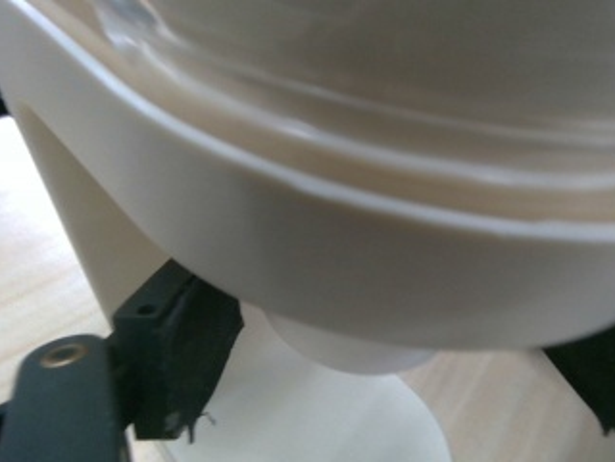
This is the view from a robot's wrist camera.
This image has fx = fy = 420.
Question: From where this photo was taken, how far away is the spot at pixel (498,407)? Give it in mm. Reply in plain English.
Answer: The spot at pixel (498,407) sits 212 millimeters from the camera.

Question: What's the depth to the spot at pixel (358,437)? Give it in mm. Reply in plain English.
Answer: The camera is separated from the spot at pixel (358,437) by 191 millimeters.

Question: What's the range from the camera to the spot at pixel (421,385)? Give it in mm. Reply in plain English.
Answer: By my estimate, the spot at pixel (421,385) is 220 millimeters from the camera.

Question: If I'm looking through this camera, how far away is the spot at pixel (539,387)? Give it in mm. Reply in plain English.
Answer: Along the camera's viewing axis, the spot at pixel (539,387) is 221 millimeters out.

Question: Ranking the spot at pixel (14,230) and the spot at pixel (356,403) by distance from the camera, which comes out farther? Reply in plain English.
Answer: Looking at the spot at pixel (14,230) and the spot at pixel (356,403), the one further back is the spot at pixel (14,230).

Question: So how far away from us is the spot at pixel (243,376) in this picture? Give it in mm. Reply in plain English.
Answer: By my estimate, the spot at pixel (243,376) is 210 millimeters from the camera.

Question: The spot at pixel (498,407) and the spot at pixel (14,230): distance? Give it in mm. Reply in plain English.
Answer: Straight-line distance, the spot at pixel (498,407) to the spot at pixel (14,230): 339 millimeters.

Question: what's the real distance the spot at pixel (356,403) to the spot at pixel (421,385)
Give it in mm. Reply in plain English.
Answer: The estimated distance from the spot at pixel (421,385) to the spot at pixel (356,403) is 42 millimeters.

